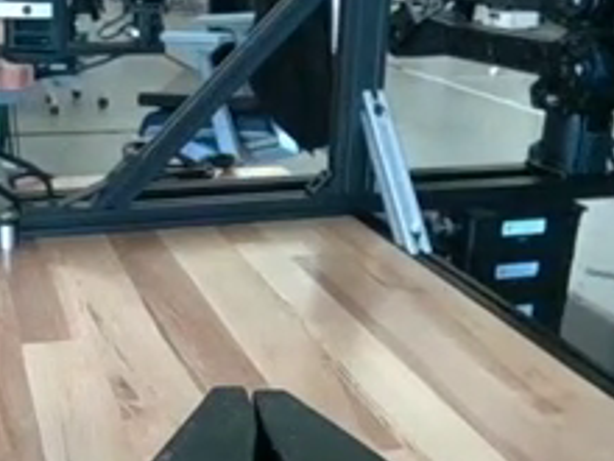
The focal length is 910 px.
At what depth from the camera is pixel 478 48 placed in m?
0.977

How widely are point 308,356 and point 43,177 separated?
1.149 feet

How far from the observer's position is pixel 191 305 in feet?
2.039

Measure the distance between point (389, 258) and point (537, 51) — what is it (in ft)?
1.056

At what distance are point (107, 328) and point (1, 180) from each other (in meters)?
0.266

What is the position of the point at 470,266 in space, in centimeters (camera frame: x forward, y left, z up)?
(90.1, -15.2, -3.6)

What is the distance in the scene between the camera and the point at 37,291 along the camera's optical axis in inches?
24.64

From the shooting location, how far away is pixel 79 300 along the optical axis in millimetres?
620

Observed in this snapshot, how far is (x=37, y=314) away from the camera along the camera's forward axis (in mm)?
593

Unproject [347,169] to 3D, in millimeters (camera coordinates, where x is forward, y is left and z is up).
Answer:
(830, -32, 54)

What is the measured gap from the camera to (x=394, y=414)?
49.9 cm

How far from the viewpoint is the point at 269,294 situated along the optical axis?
2.144 ft

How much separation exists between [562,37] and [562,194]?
151 mm

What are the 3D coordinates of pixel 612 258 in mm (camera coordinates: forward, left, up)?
(3319, -1038, -103)

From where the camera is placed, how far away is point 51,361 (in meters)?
0.527

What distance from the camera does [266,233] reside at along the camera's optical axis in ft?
2.560
